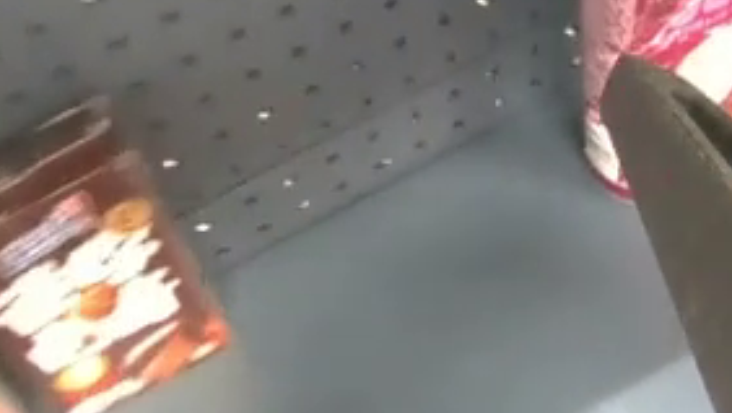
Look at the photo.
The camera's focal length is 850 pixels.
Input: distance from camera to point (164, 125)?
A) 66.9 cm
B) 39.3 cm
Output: B)
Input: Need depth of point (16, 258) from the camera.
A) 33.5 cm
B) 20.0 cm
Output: A)
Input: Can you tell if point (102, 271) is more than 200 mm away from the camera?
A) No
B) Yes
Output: B)
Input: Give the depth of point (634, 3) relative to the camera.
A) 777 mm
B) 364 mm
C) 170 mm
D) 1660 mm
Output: B)
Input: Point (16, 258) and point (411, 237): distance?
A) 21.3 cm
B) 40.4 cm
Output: A)
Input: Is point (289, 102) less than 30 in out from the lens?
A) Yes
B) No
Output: A)
